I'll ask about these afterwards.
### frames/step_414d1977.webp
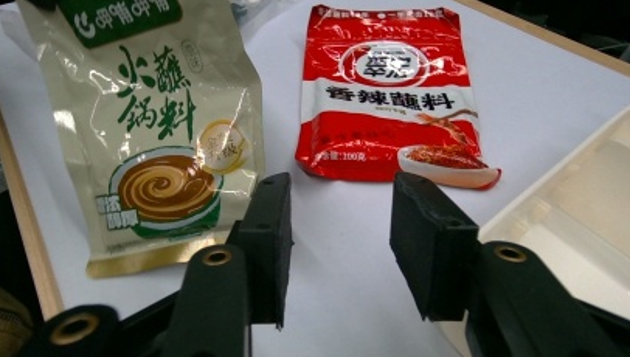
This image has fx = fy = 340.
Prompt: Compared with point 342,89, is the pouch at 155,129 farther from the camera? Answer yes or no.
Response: No.

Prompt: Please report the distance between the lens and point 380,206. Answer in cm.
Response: 23.3cm.

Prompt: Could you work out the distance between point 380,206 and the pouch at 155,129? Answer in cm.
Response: 14.8cm.

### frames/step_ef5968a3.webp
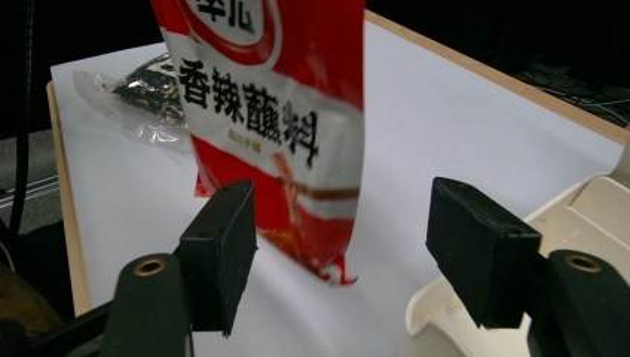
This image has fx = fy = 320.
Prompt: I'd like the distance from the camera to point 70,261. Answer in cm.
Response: 26.5cm.

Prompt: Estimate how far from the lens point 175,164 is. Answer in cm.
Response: 32.3cm.

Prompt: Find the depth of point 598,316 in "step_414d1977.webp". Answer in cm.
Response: 6.2cm.

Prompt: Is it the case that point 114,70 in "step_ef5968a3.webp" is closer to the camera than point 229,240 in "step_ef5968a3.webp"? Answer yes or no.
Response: No.

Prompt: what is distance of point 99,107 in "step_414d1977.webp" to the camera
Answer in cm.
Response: 18.0cm.

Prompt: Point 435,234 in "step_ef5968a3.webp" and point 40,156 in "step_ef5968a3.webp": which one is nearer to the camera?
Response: Point 435,234 in "step_ef5968a3.webp".

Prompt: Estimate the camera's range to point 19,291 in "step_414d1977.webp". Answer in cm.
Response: 27.3cm.

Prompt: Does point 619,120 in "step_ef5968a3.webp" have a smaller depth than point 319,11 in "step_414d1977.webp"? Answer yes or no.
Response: No.

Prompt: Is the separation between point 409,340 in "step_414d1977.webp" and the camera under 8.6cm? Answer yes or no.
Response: No.

